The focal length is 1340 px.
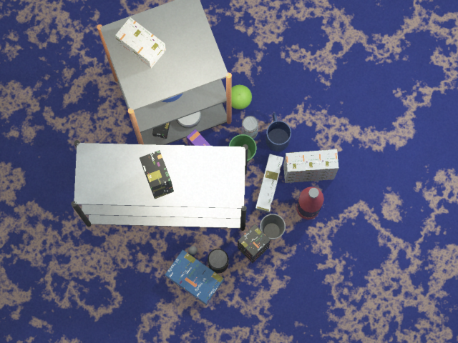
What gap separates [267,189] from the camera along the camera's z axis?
14.240 feet

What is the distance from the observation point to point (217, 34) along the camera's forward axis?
4.474m

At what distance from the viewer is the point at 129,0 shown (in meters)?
4.497

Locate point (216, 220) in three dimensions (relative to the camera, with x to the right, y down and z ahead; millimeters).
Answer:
(-41, 159, 4349)

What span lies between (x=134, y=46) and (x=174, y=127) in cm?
67.5

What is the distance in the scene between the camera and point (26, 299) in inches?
169.78

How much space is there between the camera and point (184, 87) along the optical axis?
12.536ft

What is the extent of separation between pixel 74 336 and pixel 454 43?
158.5cm

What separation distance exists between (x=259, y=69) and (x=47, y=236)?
34.97 inches

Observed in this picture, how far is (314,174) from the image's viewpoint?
427.0 centimetres

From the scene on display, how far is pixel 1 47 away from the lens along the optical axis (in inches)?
175.87

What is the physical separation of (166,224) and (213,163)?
0.453m

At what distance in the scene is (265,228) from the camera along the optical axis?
14.271 ft

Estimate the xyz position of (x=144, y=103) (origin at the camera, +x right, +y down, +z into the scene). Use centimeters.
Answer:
(-23.9, -19.5, 381.3)
